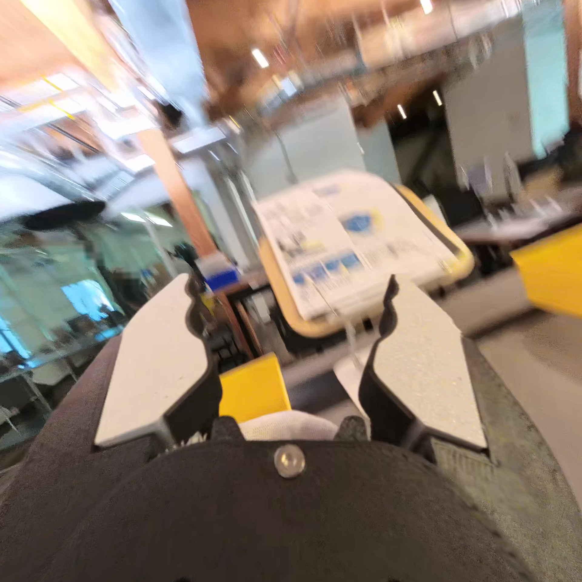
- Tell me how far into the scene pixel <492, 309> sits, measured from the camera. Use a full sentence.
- The camera sees pixel <492, 309> at a depth of 538 mm.
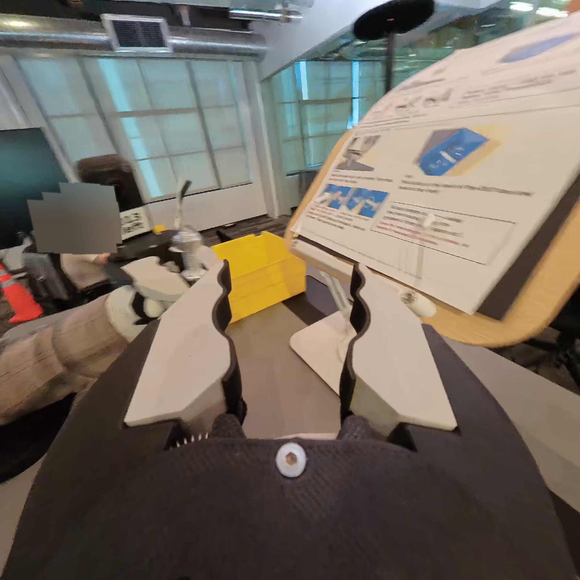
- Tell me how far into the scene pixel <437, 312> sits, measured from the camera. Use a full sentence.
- The camera sees pixel <437, 312> at a depth of 215 mm.
